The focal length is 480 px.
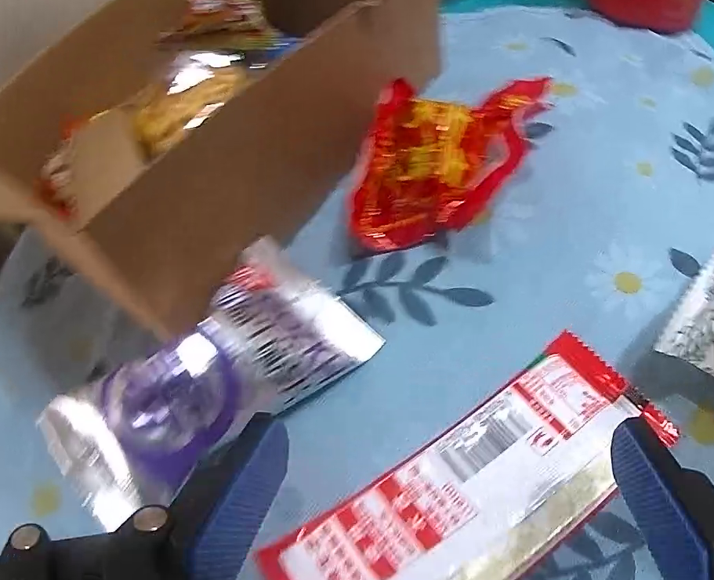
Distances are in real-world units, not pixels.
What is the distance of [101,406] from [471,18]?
0.342m

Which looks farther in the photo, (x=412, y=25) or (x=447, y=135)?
(x=412, y=25)

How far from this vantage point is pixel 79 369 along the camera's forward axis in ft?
0.674

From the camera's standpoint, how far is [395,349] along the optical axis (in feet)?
0.586

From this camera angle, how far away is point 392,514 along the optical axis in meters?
0.137

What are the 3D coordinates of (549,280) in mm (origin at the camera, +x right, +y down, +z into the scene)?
(76, -4, 180)

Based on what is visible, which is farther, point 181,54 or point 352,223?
point 181,54

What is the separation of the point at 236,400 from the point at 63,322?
14.2 centimetres

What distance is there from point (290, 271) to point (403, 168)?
0.064 metres

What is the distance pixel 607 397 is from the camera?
14.1 centimetres

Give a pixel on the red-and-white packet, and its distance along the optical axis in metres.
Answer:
(447, 511), 0.133 metres

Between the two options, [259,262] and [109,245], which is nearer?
[109,245]

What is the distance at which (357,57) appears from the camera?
195mm

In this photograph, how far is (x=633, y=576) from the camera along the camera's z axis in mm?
112

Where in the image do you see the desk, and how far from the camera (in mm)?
(603, 111), 230 mm

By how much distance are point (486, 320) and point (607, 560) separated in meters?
0.099

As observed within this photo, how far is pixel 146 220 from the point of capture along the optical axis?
0.145 metres

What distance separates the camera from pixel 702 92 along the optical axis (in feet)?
0.734

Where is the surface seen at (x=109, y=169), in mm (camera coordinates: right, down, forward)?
(-133, -61, 224)
